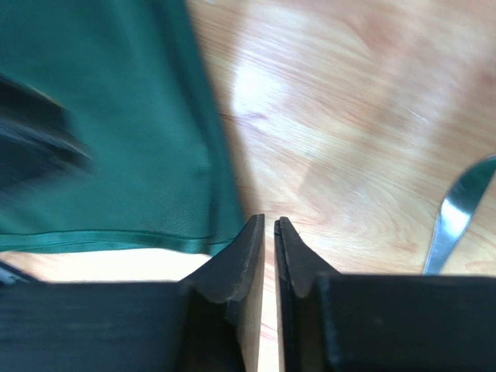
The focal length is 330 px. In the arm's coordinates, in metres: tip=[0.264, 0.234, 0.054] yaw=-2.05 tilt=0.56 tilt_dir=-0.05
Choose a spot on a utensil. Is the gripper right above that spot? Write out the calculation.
Utensil: pixel (465, 194)
Spot straight below the gripper: (286, 189)
Gap right in the picture ≈ 0.088 m
Gap up in the picture ≈ 0.006 m
Picture right, in the arm's axes = (cos(yaw), sin(yaw)) = (cos(-2.05), sin(-2.05)) = (-0.461, -0.887)
Picture up, in the arm's axes = (-sin(yaw), cos(yaw)) = (0.887, -0.461)
Move = gap right × picture right + gap up × picture up = 0.088 × (-0.461, -0.887) + 0.006 × (0.887, -0.461) = (-0.035, -0.081) m
Goal = tip + move = (0.264, 0.234) + (-0.035, -0.081) = (0.229, 0.153) m
Length of the move = √((-0.035)² + (-0.081)²) = 0.088 m
Lined up (within 0.02 m)? 0.088 ≥ 0.02, so no
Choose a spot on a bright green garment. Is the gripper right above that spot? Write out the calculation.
Bright green garment: pixel (102, 53)
Spot straight below the gripper: (286, 189)
Gap right in the picture ≈ -0.104 m
Gap up in the picture ≈ 0.071 m
Picture right, in the arm's axes = (cos(yaw), sin(yaw)) = (cos(-2.05), sin(-2.05)) = (-0.461, -0.887)
Picture up, in the arm's axes = (-sin(yaw), cos(yaw)) = (0.887, -0.461)
Move = gap right × picture right + gap up × picture up = -0.104 × (-0.461, -0.887) + 0.071 × (0.887, -0.461) = (0.111, 0.060) m
Goal = tip + move = (0.264, 0.234) + (0.111, 0.060) = (0.375, 0.294) m
Length of the move = √(0.111² + 0.060²) = 0.126 m
Lined up (within 0.02 m)? 0.126 ≥ 0.02, so no
